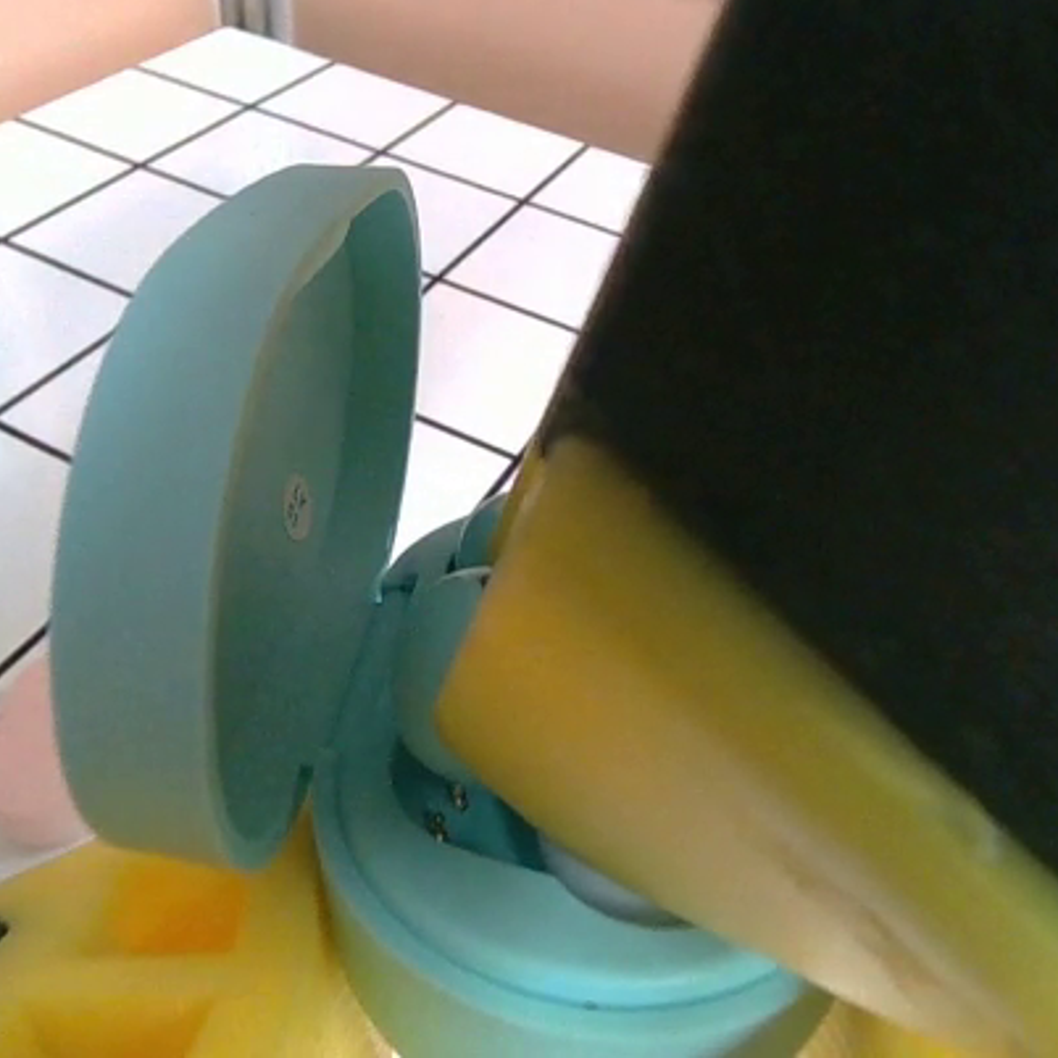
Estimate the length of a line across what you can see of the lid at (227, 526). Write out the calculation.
Actual span ≈ 4.5 cm
Endpoints: (162, 854), (298, 170)
Apparent span = √((298 - 162)² + (854 - 170)²) = 697 px
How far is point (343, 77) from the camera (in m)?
0.719
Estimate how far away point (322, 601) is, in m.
0.085
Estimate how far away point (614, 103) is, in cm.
72.8
